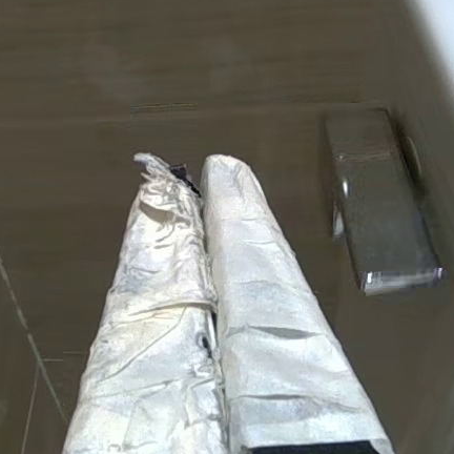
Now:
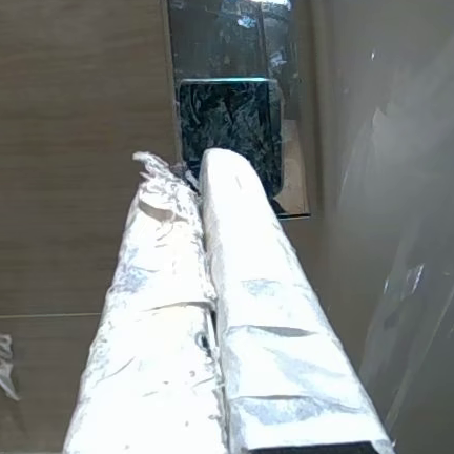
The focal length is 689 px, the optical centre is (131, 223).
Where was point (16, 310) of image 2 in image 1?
hidden
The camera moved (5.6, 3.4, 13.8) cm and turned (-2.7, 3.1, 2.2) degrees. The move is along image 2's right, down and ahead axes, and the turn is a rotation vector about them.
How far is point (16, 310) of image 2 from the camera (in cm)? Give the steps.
Match in image 1: hidden, so can't triangulate
Depth ≈ 58.0 cm
